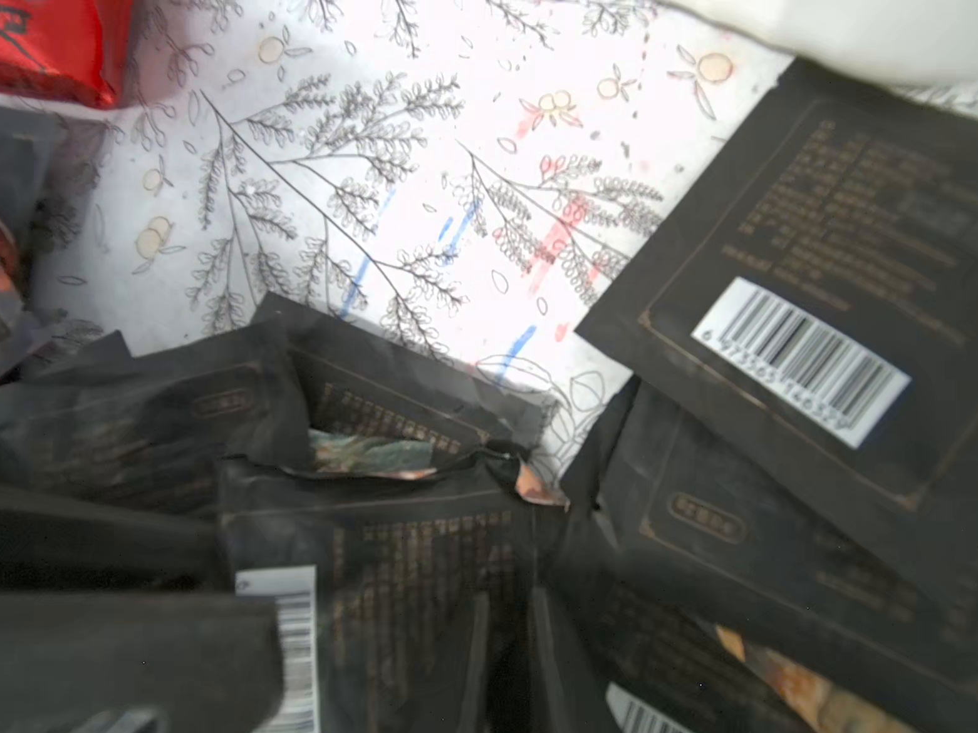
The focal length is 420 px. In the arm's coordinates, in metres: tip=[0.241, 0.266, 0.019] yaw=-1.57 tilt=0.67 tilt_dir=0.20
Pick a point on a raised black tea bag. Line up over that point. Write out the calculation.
Raised black tea bag: at (408, 558)
Where the gripper would land: (511, 615)
Gap right in the picture ≈ -0.023 m
Gap up in the picture ≈ 0.012 m
Picture right, in the arm's axes = (cos(yaw), sin(yaw)) = (cos(-1.57), sin(-1.57)) = (0.001, -1.000)
Picture up, in the arm's axes = (-sin(yaw), cos(yaw)) = (1.000, 0.001)
Move = gap right × picture right + gap up × picture up = -0.023 × (0.001, -1.000) + 0.012 × (1.000, 0.001) = (0.012, 0.023) m
New position = tip + move = (0.241, 0.266) + (0.012, 0.023) = (0.253, 0.289) m
Length of the move = √(0.012² + 0.023²) = 0.026 m
Lined up already (within 0.02 m)? 0.026 ≥ 0.02, so no
